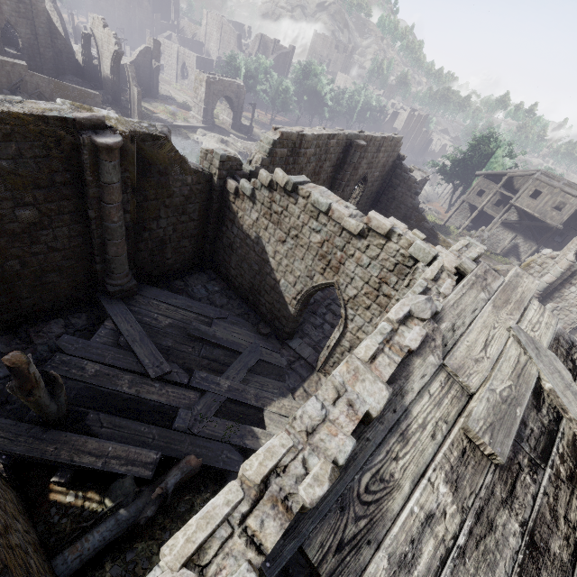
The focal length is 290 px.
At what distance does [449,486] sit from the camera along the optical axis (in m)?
3.94

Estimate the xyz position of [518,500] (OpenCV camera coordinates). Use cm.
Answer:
(326, 300, 408)

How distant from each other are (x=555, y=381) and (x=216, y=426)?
8.45 meters

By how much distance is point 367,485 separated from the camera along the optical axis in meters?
3.68

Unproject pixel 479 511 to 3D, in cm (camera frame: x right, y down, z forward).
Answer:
(255, 299, 386)

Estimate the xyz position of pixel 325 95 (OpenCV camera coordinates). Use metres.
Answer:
(8.34, -43.11, 64.31)

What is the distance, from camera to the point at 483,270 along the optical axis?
690cm

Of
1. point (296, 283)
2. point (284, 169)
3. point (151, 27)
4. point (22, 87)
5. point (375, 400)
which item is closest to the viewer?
point (375, 400)

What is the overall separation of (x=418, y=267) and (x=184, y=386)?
809cm

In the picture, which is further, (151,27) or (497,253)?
(151,27)

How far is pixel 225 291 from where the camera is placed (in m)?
14.1

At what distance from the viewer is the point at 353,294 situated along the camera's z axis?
984 cm

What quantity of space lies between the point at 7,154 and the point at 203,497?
10.0 meters

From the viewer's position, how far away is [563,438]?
4.85 meters

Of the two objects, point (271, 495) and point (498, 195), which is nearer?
point (271, 495)

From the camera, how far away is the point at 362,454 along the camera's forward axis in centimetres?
383

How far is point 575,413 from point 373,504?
4.24 m

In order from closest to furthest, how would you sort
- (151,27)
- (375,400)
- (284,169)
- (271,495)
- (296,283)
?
(271,495)
(375,400)
(296,283)
(284,169)
(151,27)

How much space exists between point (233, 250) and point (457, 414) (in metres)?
10.8

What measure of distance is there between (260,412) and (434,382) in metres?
6.81

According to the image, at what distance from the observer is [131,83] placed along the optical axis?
33031 mm

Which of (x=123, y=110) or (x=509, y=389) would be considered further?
(x=123, y=110)

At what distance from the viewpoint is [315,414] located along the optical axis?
3.47m
